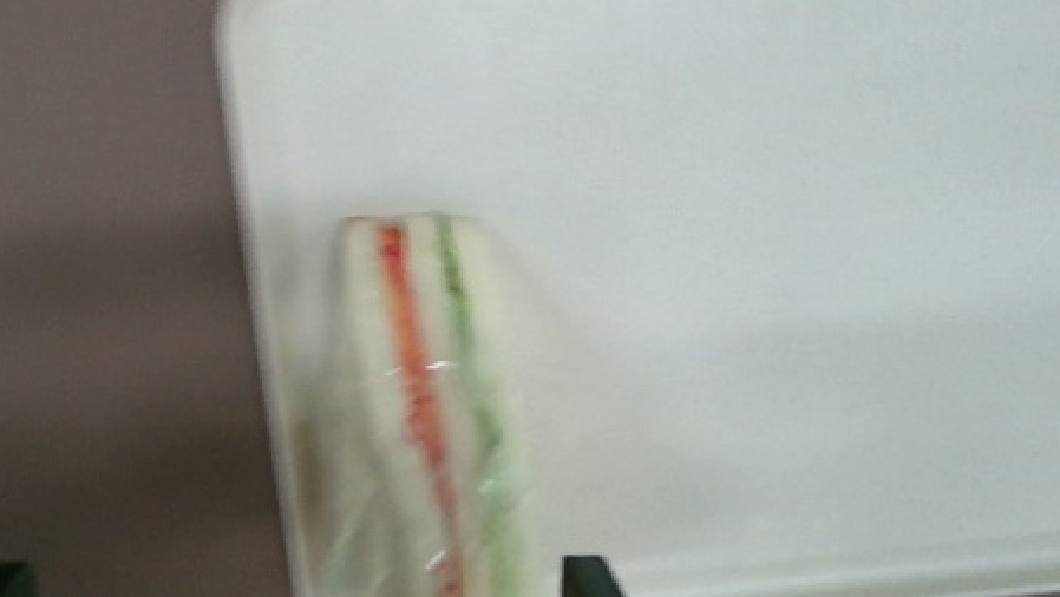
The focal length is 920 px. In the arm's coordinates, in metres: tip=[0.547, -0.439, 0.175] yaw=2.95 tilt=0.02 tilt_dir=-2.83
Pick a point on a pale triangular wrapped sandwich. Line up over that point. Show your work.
Pale triangular wrapped sandwich: at (437, 437)
Where the gripper would land: (379, 371)
Offset right in the picture: about 0.017 m
Offset up in the picture: about -0.016 m
Picture right, in the arm's axes = (cos(yaw), sin(yaw)) = (cos(2.95), sin(2.95)) = (-0.982, 0.190)
Picture up, in the arm's axes = (-sin(yaw), cos(yaw)) = (-0.190, -0.982)
Move = offset right * picture right + offset up * picture up = 0.017 * (-0.982, 0.190) + (-0.016) * (-0.190, -0.982) = (-0.014, 0.019) m
Goal = tip + move = (0.547, -0.439) + (-0.014, 0.019) = (0.533, -0.420) m
Distance to move = sqrt((-0.014)^2 + 0.019^2) = 0.024 m
Lined up before moving (within 0.02 m)? 0.024 >= 0.02, so no
